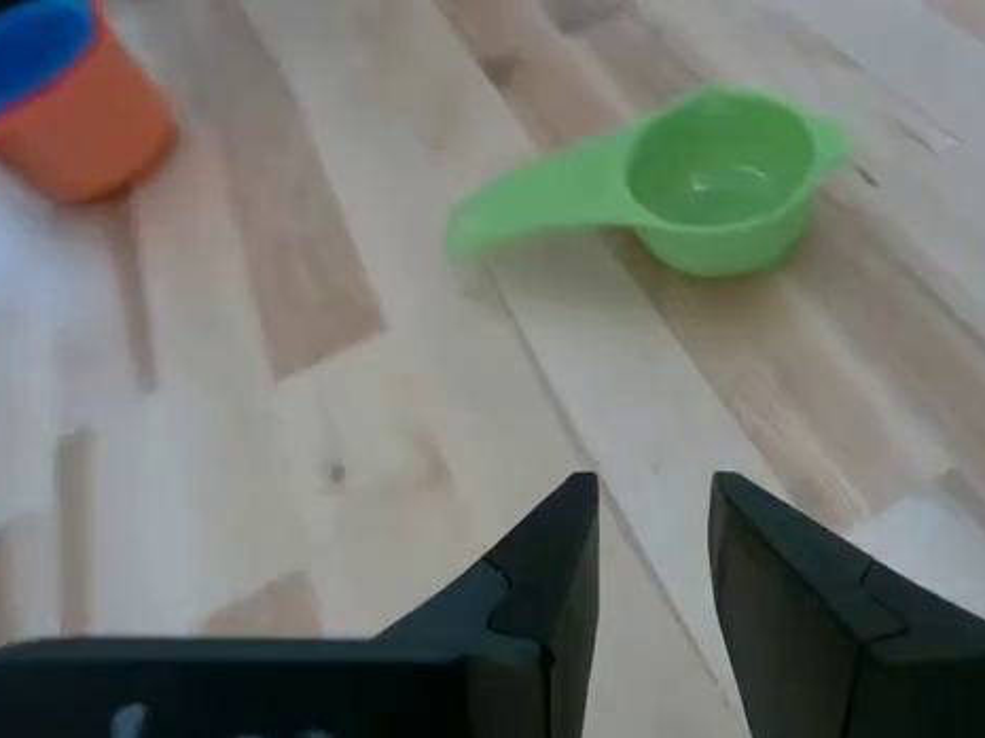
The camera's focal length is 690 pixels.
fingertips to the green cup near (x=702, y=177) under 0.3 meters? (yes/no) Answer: yes
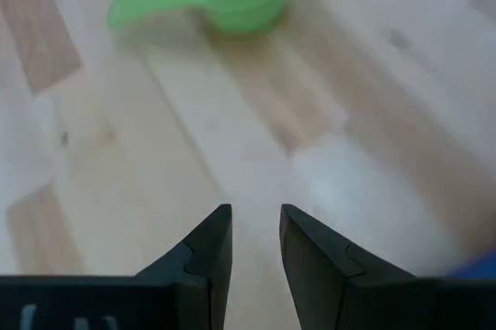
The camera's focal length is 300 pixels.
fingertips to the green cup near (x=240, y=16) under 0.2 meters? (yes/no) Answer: yes
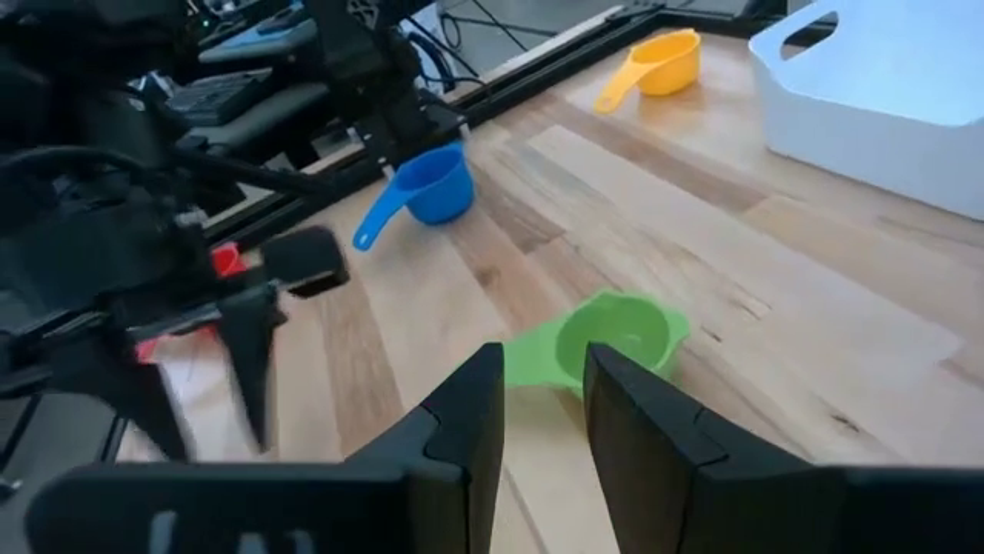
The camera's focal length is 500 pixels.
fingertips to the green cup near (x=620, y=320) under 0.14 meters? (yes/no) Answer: no
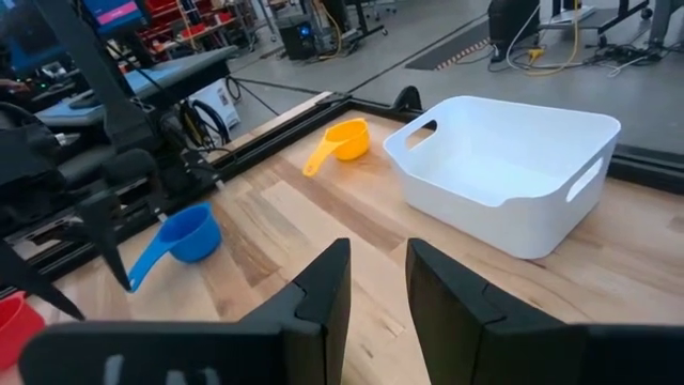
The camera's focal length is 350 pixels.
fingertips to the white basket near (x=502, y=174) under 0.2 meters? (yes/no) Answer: no
